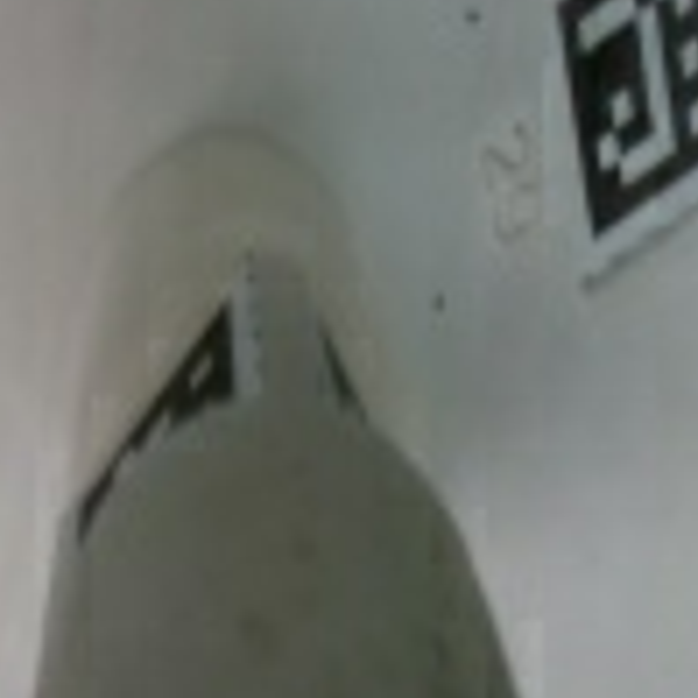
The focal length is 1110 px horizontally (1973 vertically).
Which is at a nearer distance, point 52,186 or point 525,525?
point 52,186

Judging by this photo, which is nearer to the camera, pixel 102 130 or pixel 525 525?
pixel 102 130

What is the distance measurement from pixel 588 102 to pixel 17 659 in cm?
9.1

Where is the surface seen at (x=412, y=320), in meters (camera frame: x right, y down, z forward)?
(0.009, -0.002, 0.160)

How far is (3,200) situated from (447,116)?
0.198 ft

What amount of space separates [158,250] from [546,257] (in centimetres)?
5.6

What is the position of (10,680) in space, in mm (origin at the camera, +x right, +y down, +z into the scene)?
(-48, 27, 154)

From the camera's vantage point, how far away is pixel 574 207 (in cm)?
16.2

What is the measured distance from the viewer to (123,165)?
14.6 centimetres

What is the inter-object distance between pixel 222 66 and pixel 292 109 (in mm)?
10

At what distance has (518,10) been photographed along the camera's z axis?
0.155 m

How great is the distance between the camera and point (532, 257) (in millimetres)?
162

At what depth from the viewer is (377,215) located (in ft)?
0.511

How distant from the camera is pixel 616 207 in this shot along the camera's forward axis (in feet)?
0.537

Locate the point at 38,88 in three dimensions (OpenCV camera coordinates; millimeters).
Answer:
(-40, -19, 142)

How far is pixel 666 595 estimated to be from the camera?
176 millimetres

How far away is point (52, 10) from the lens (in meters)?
0.141

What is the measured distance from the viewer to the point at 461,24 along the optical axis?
0.154m

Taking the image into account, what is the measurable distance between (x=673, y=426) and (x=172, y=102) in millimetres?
79

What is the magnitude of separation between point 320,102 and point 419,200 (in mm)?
16
